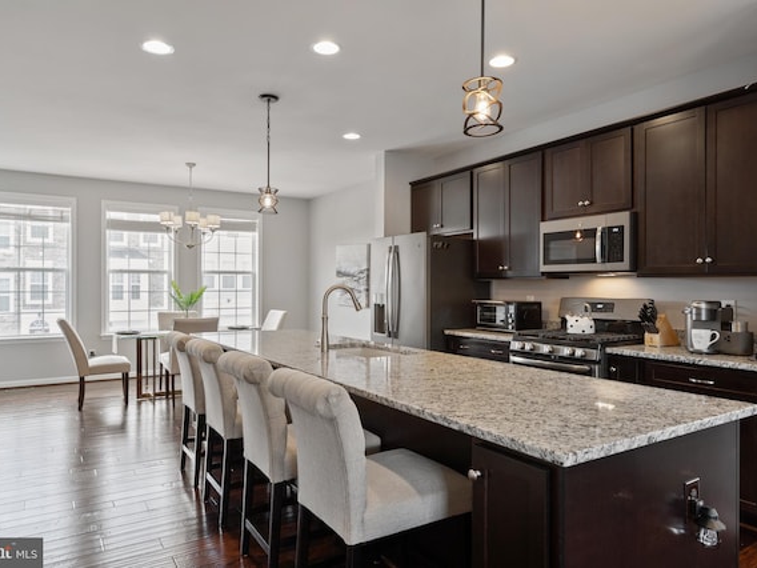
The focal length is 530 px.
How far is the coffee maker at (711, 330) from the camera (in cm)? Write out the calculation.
Edges: (708, 300), (708, 353)
Physical size ≈ 31.7 cm
Size in pixels = 353 - 300 = 53 px
Distance = focal length * physical size / size in pixels = 530 * 31.7 / 53 = 317.0 cm
